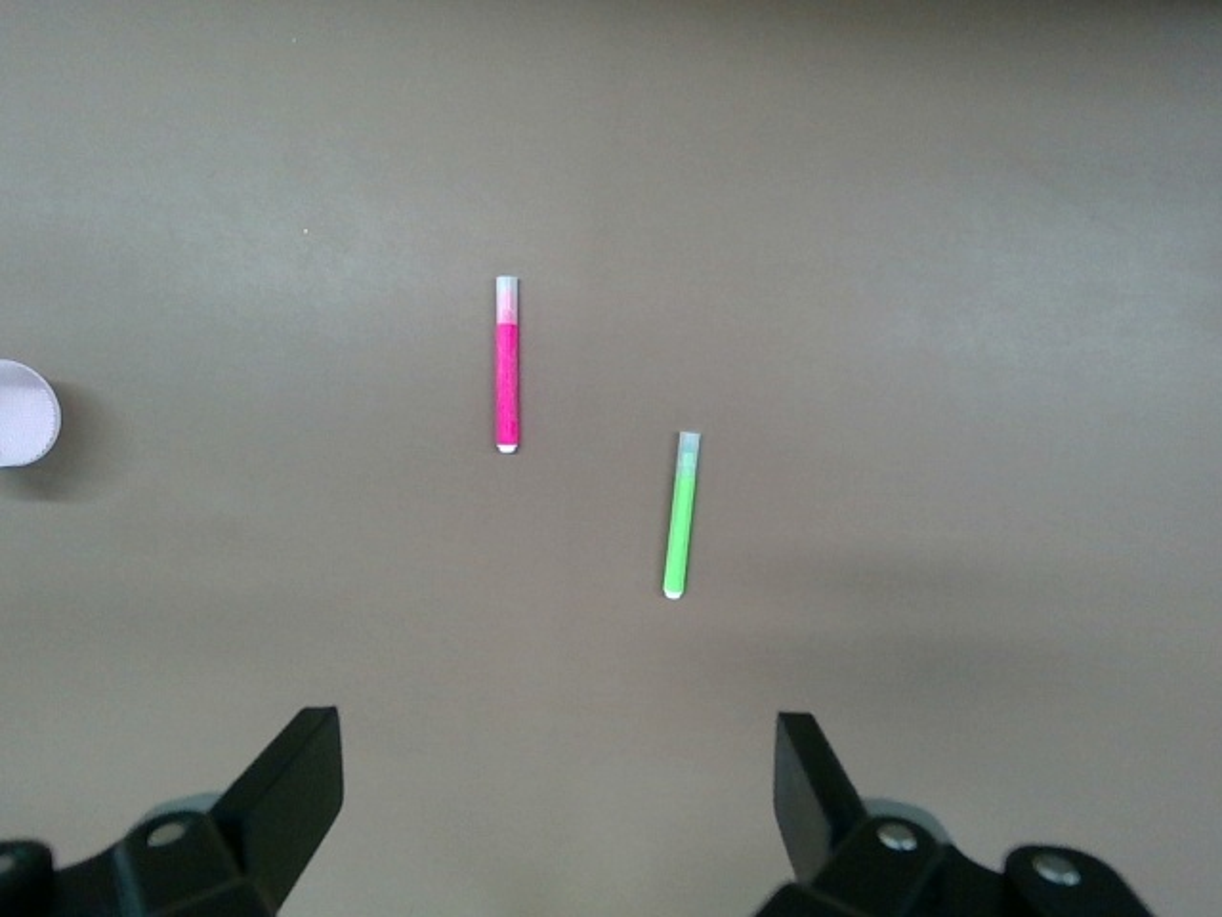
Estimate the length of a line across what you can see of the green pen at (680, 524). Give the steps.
Physical size: about 13.4 cm
Edge pixels: (672, 599), (690, 431)
Size in pixels = sqrt((690 - 672)^2 + (599 - 431)^2) = 169 px
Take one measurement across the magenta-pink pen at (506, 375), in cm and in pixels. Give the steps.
Physical size: about 13.1 cm
Edge pixels: (506, 277), (506, 451)
Size in pixels = 451 - 277 = 174 px
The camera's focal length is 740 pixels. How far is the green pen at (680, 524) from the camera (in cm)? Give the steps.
Depth = focal length * physical size / size in pixels = 740 * 13.4 / 169 = 58.7 cm
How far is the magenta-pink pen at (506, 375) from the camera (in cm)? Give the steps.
Depth = focal length * physical size / size in pixels = 740 * 13.1 / 174 = 55.7 cm
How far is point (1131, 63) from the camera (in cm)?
55.1
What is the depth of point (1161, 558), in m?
0.597
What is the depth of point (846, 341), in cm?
57.2
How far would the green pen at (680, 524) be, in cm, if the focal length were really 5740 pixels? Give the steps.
Depth = focal length * physical size / size in pixels = 5740 * 13.4 / 169 = 455.1 cm
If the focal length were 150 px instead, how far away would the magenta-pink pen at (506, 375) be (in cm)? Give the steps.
Depth = focal length * physical size / size in pixels = 150 * 13.1 / 174 = 11.3 cm
